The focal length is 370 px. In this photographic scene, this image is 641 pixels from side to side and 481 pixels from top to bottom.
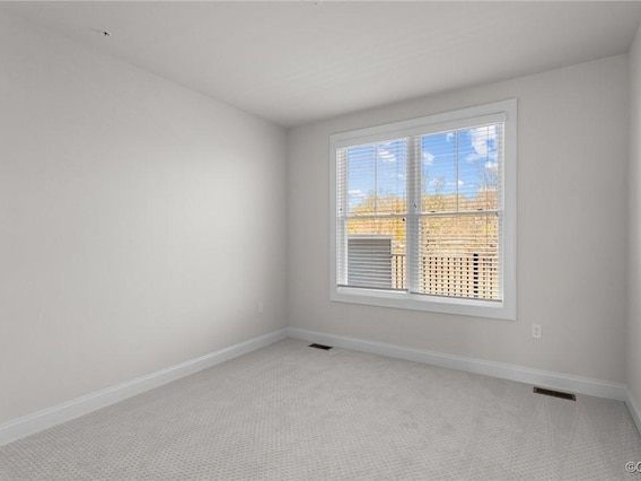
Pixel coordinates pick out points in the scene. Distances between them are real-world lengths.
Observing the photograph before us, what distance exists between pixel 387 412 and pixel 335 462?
26.5 inches

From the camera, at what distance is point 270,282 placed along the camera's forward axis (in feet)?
14.4

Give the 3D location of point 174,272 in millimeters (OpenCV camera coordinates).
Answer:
(-1279, 283, 3320)

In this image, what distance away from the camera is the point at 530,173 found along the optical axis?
9.93ft

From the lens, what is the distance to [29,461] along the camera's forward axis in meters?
2.07

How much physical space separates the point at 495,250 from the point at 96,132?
3.33 meters

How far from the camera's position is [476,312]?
10.7 feet

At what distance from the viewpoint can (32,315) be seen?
241 cm

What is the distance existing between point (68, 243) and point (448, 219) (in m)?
3.08

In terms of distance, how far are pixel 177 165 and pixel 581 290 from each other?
3494 millimetres

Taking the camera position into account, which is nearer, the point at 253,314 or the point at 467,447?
the point at 467,447

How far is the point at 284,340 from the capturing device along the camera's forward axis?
14.6 ft

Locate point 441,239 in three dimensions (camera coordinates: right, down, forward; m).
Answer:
(1.18, 0.00, 3.56)

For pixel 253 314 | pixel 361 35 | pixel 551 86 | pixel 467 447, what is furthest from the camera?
pixel 253 314

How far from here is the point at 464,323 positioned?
335cm

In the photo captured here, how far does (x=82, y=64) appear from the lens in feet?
8.76

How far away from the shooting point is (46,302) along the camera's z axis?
8.13ft

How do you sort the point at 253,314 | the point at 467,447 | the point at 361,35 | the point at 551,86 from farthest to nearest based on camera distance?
the point at 253,314 > the point at 551,86 > the point at 361,35 > the point at 467,447

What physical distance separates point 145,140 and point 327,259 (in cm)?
219

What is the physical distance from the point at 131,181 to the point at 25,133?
0.72m

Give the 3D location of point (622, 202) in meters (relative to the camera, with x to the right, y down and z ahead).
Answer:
(2.23, -0.28, 2.66)

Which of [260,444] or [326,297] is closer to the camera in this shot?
[260,444]

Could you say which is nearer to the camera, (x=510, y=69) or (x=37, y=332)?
(x=37, y=332)
